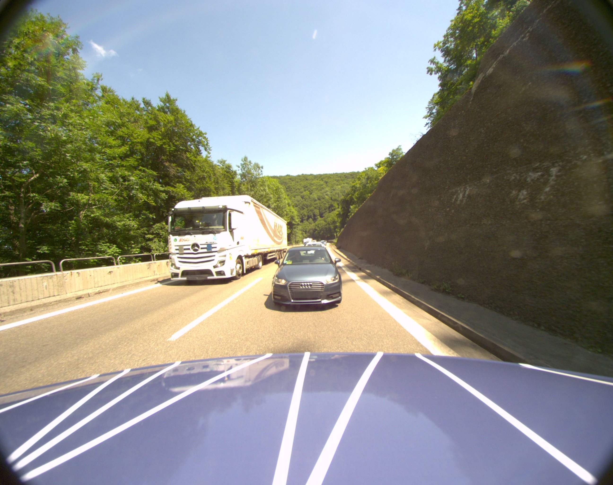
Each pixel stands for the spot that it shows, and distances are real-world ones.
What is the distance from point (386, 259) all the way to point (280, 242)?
38.9ft

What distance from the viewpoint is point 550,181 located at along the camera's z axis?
3421mm

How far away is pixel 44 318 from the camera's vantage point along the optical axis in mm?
5397

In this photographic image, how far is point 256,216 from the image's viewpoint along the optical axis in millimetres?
12383

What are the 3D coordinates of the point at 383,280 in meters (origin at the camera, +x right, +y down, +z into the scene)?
(2.85, 1.33, 8.07)

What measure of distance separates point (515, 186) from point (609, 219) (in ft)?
5.38

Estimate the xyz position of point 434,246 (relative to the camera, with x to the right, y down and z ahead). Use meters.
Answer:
(3.65, 0.05, 6.20)

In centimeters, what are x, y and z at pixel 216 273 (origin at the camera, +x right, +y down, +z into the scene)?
(-354, 111, 831)

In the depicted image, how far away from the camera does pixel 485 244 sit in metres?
4.39

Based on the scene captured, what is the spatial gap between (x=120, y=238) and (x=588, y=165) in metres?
20.6

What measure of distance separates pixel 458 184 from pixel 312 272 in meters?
4.60

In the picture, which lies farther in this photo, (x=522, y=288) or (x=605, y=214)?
(x=522, y=288)

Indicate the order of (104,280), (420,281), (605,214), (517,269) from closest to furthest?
(605,214), (517,269), (420,281), (104,280)

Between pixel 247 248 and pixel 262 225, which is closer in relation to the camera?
pixel 247 248

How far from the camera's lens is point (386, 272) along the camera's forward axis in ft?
31.1

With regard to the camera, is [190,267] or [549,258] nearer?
[549,258]

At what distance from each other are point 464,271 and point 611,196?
2.45m

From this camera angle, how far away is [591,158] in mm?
2940

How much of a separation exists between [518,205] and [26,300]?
12.0m

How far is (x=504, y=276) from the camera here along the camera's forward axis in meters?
3.77

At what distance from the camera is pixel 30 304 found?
6040 millimetres

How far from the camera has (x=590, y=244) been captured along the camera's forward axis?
8.89 feet

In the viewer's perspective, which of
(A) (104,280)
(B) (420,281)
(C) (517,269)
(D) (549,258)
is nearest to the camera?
(D) (549,258)
